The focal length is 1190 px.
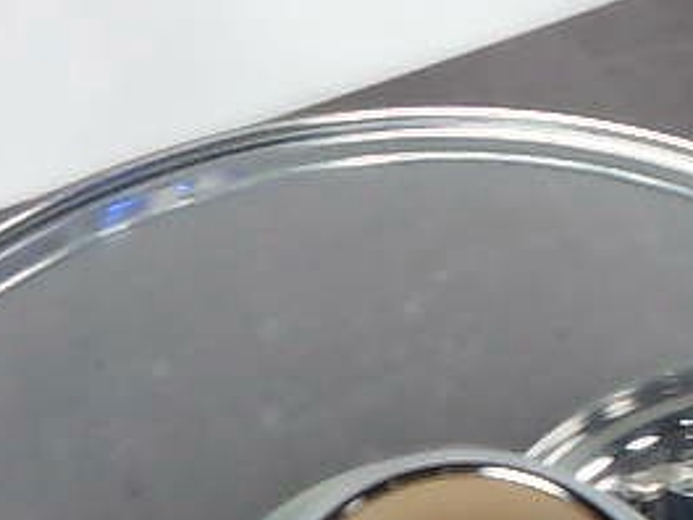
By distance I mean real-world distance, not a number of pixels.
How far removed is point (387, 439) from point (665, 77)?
1.172 ft

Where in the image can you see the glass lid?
(135, 408)

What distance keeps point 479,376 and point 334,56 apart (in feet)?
1.012

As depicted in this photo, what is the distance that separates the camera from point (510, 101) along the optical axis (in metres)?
0.820

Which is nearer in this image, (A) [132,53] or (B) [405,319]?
(B) [405,319]

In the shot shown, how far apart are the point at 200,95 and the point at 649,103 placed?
300 mm

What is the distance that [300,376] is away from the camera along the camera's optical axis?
0.650 metres

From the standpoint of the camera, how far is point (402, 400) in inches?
24.25

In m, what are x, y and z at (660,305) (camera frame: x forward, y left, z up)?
(0.623, -0.167, -0.024)

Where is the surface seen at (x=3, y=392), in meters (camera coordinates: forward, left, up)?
(0.700, 0.194, -0.077)

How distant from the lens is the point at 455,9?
84.4 cm

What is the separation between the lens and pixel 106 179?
195 millimetres

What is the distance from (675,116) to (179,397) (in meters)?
0.365

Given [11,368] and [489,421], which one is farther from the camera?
[11,368]

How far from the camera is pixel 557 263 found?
2.192 feet

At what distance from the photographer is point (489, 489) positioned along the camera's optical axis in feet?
0.369

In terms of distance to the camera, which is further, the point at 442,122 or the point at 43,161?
the point at 43,161

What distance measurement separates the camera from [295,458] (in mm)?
606
